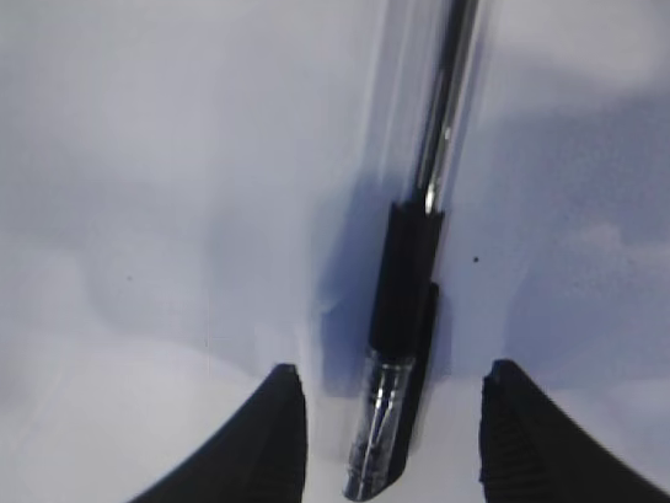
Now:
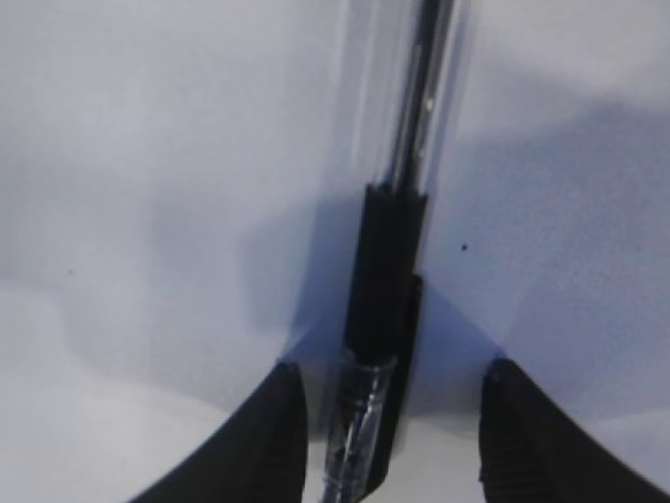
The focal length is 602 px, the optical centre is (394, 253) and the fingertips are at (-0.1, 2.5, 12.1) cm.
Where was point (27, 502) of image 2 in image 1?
[74, 479]
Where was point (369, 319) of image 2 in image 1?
[391, 321]
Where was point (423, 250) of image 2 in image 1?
[440, 260]
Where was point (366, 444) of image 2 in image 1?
[387, 438]
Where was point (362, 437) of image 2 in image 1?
[383, 430]
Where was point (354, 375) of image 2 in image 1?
[377, 372]
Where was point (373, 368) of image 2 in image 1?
[394, 366]
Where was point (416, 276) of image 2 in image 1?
[433, 284]
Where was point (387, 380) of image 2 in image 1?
[406, 378]
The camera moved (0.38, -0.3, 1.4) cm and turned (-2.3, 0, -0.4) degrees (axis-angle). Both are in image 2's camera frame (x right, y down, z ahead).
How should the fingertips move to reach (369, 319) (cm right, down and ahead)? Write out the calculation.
In image 1: (391, 321)
Lens distortion: small
Corrected for the turn = (391, 321) rotated by (2.3, 0, 0.4) degrees = (391, 297)
Disparity in x = 391 − 369 = 22 px
Pixels from centre = 391 − 394 = -3 px
Depth = (focal length × move right − pixels from centre × move ahead) ÷ disparity = (602 × 0.38 − (-3) × 1.4) ÷ 22 = (228.76 − (-4.2)) ÷ 22 = 232.96 ÷ 22 = 10.6 cm
Right of the camera = (x − centre x) × depth ÷ focal length = (369 − 394) × 10.6 ÷ 602 = -0.4 cm
Down from the camera = (y − centre y) × depth ÷ focal length = (319 − 253) × 10.6 ÷ 602 = 1.2 cm
Offset = (right, down, depth) − fingertips = (-0.4, 1.2, 10.6) − (-0.1, 2.5, 12.1) = (-0.3, -1.3, -1.5) cm
If I closed now, would that point be between the fingertips? no
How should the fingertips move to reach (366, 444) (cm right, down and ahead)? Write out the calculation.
In image 1: (387, 438)
Lens distortion: small
Corrected for the turn = (387, 438) rotated by (2.3, 0, 0.4) degrees = (386, 412)
Disparity in y = 412 − 444 = -32 px
Pixels from centre = 412 − 253 = 159 px
Depth = (focal length × move down − pixels from centre × move ahead) ÷ disparity = (602 × (-0.3) − 159 × 1.4) ÷ (-32) = (-180.6 − 222.6) ÷ (-32) = -403.2 ÷ (-32) = 12.6 cm
Right of the camera = (x − centre x) × depth ÷ focal length = (366 − 394) × 12.6 ÷ 602 = -0.6 cm
Down from the camera = (y − centre y) × depth ÷ focal length = (444 − 253) × 12.6 ÷ 602 = 4.0 cm
Offset = (right, down, depth) − fingertips = (-0.6, 4.0, 12.6) − (-0.1, 2.5, 12.1) = (-0.5, 1.5, 0.5) cm
If I closed now, would that point be between the fingertips? maybe
